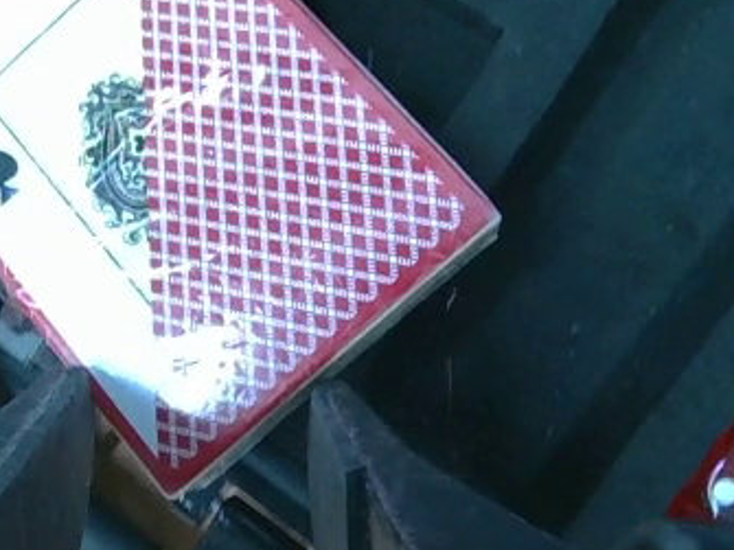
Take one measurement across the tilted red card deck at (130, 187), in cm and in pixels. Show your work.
Actual span ≈ 6.5 cm
Edge pixels: (7, 296), (320, 22)
Span in pixels = √((320 - 7)² + (296 - 22)²) = 416 px
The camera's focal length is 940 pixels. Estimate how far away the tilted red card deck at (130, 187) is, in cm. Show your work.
Depth = focal length × actual span / span in pixels = 940 × 6.5 / 416 = 14.7 cm
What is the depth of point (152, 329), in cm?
14.3
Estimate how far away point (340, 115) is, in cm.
14.0
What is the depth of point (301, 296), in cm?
13.9
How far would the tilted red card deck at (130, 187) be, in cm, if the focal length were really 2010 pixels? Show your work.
Depth = focal length × actual span / span in pixels = 2010 × 6.5 / 416 = 31.4 cm
